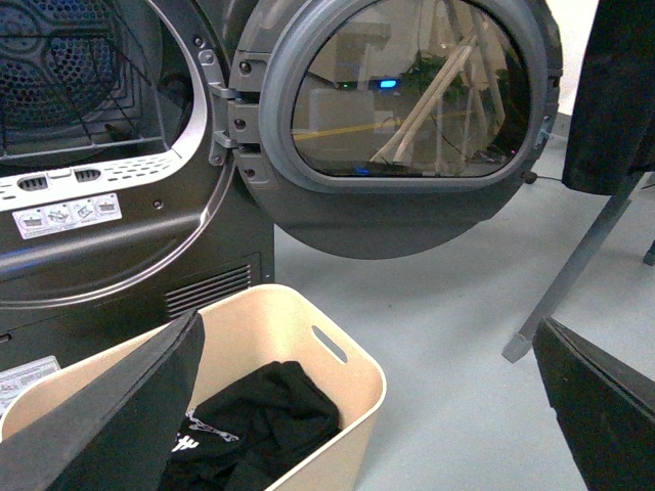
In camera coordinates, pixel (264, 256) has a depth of 690 mm.
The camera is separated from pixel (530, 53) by 546 mm.
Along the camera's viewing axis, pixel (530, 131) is 628 mm out.
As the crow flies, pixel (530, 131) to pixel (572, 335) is 631 mm.
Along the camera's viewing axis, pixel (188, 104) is 596 mm out.
